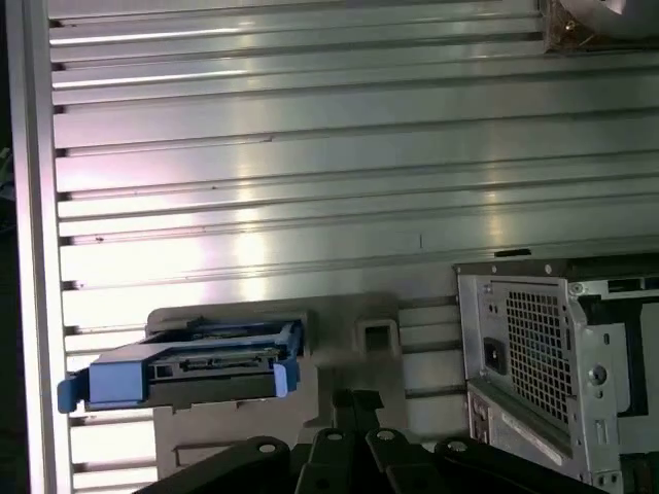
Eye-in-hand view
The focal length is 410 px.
- Give the 3D distance separating the disk at column 197, row 364 and the surface at column 503, row 226.
- Estimated: 290 millimetres.
- Of the disk at column 197, row 364 and the surface at column 281, row 132, which sits deeper in the scene?
- The more distant is the surface at column 281, row 132.
- What is the depth value of the surface at column 103, row 225?
- 365 millimetres, roughly.
